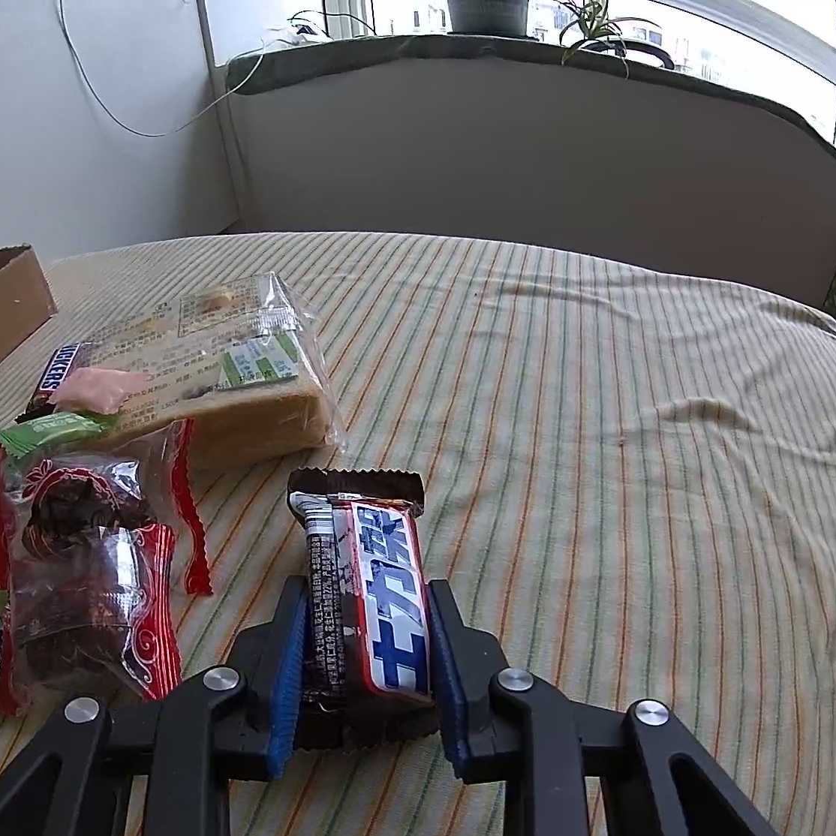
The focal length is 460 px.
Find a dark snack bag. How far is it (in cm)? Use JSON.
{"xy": [365, 689], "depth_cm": 9.1}
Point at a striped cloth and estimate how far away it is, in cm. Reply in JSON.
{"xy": [678, 496], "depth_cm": 14.3}
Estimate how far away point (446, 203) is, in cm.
62.6
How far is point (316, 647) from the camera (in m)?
0.099
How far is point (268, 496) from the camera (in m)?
0.160
